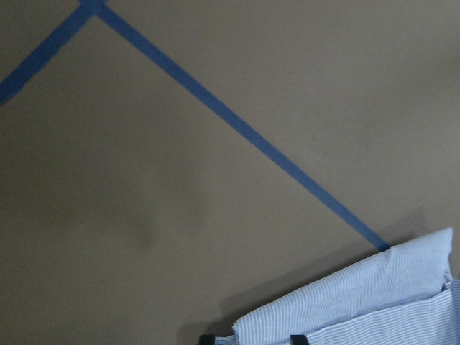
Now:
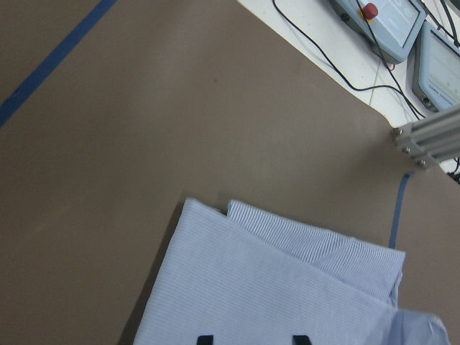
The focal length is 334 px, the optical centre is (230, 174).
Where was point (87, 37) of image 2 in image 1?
out of view
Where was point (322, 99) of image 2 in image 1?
out of view
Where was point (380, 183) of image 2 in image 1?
out of view
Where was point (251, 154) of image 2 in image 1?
out of view
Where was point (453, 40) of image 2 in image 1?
out of view
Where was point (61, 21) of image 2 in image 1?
out of view
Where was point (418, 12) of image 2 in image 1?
out of view
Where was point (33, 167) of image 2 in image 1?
out of view
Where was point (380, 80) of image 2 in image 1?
out of view
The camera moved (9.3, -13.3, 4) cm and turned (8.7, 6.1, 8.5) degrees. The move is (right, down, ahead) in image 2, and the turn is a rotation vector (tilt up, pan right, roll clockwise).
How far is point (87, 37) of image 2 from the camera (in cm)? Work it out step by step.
In image 1: out of view, so can't triangulate
Depth: about 28.4 cm
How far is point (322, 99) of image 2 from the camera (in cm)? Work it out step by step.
In image 1: out of view, so can't triangulate
Depth: about 40.6 cm
